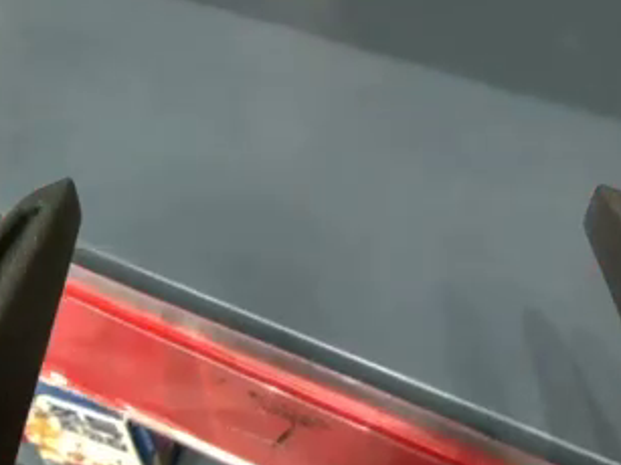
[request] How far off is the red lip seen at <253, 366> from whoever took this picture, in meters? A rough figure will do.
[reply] 0.18
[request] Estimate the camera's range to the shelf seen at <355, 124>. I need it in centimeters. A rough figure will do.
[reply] 23
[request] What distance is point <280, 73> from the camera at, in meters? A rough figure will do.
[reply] 0.25
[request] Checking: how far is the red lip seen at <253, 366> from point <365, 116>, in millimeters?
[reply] 101
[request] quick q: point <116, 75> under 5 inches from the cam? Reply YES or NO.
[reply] NO
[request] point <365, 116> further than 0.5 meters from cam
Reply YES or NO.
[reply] NO
